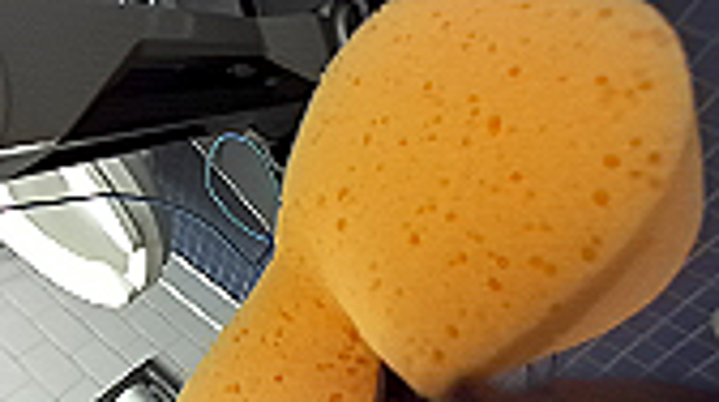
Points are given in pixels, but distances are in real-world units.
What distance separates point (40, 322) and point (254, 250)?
2.249ft

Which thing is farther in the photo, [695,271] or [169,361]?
[169,361]

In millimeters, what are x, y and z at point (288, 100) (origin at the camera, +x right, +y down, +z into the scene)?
(-57, -98, 351)

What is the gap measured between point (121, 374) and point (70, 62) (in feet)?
3.828

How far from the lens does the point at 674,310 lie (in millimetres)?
668

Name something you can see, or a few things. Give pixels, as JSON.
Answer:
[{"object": "sponge", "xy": [481, 203]}]

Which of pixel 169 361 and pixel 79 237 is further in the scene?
pixel 169 361

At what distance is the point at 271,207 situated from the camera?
585mm

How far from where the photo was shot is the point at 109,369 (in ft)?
3.500

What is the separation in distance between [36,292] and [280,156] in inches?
44.12

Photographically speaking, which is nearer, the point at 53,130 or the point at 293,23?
the point at 53,130

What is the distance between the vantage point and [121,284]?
0.811m

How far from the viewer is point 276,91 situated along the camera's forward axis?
1.109ft

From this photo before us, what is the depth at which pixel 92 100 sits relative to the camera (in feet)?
0.639

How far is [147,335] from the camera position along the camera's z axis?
3.802 feet

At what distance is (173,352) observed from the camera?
1.145 m

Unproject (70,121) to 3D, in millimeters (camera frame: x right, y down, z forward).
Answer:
(-138, -41, 184)

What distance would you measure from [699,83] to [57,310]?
159.0 cm
